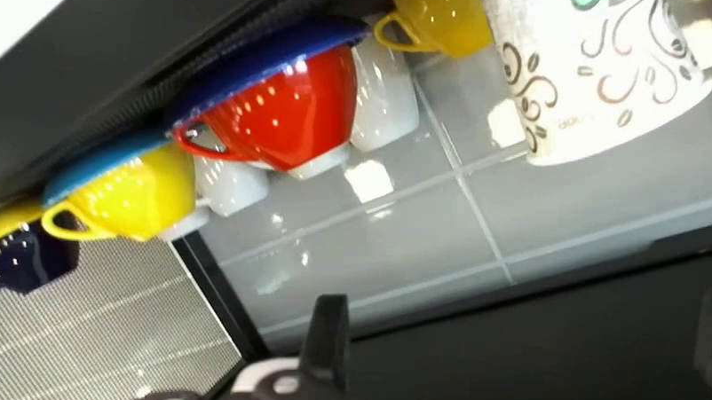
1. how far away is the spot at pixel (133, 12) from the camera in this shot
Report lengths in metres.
about 0.300m
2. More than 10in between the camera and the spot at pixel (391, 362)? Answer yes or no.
yes
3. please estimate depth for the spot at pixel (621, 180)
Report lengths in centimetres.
about 56.6cm
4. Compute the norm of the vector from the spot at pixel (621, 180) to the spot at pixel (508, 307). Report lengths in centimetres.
about 15.8cm
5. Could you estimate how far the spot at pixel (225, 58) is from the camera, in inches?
about 13.6in
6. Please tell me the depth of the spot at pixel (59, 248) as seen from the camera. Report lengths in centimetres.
about 55.6cm
